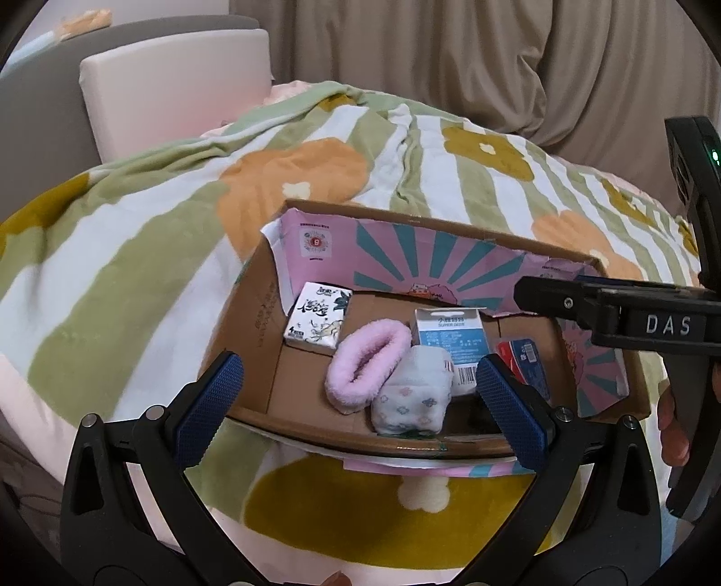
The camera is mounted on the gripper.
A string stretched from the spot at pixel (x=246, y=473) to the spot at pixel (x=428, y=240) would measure 23.7 centimeters.
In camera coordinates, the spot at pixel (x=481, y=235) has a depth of 21.5 centimeters.
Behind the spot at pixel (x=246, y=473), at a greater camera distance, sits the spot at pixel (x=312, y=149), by 26.8 centimeters.
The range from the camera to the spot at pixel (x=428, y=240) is 22.8 centimeters.
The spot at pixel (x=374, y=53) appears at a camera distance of 73.7 centimeters.
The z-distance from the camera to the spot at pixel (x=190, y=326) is 19.6 centimeters.
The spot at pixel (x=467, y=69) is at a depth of 68.2 centimeters.
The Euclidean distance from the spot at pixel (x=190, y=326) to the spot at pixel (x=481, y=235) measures 25.3 centimeters.
